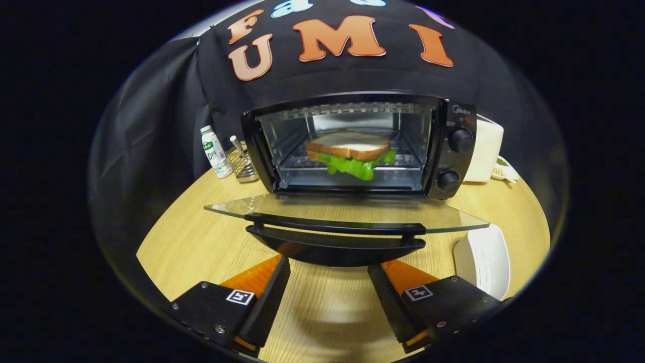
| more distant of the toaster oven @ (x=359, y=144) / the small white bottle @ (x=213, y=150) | The small white bottle |
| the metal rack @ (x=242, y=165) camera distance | 0.419 m |
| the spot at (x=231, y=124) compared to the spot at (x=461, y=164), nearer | The spot at (x=461, y=164) |
